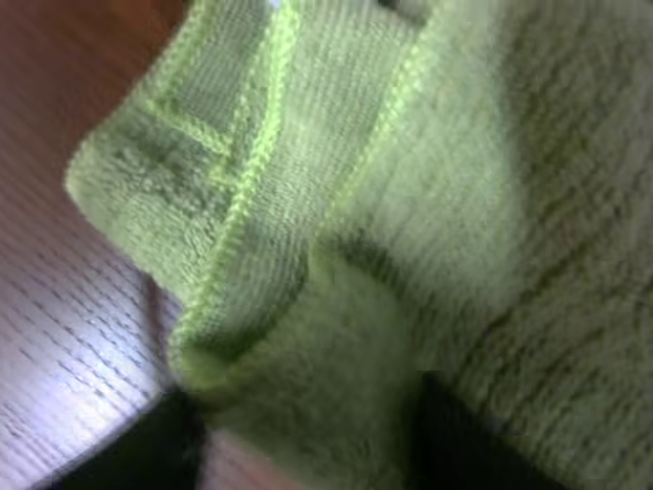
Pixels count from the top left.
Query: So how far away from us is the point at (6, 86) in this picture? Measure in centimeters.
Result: 11.9
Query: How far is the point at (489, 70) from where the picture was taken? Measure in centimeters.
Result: 9.2
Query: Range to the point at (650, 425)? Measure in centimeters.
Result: 10.2
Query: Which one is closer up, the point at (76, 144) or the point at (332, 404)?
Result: point at (332, 404)
